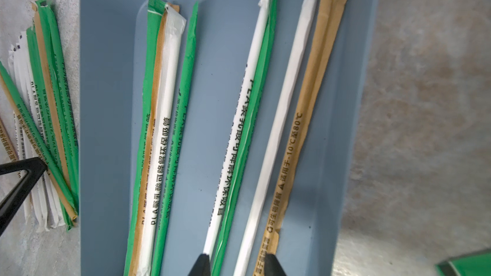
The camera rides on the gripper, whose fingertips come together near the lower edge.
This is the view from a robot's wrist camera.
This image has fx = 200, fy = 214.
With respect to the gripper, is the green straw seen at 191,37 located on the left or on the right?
left
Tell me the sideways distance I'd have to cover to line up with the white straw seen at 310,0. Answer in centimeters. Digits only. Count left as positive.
-3.8
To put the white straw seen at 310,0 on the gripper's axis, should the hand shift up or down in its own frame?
up
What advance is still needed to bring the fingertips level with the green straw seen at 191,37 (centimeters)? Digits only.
9.9
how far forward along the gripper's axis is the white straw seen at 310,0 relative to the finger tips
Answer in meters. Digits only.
0.074
